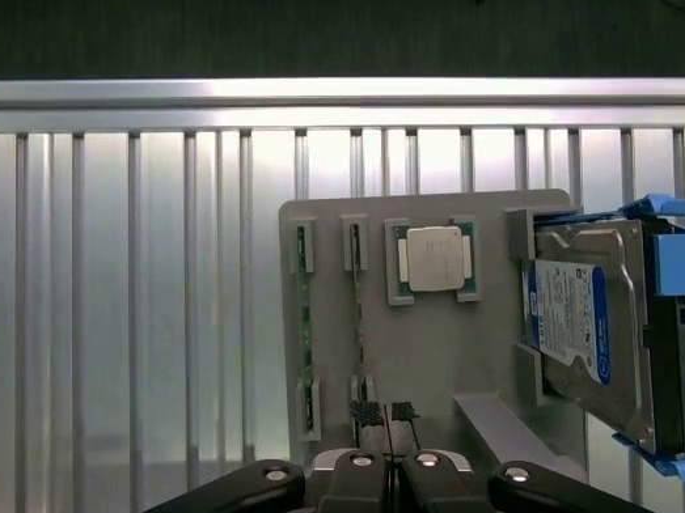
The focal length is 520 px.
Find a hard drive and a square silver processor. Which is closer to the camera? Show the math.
Hard drive: at (612, 331), depth ≈ 24.2 cm
Square silver processor: at (436, 262), depth ≈ 34.8 cm
Comparison: 24.2 < 34.8
Answer: hard drive
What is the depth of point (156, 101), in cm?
36.8
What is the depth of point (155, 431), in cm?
35.6
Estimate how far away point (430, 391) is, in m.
0.358
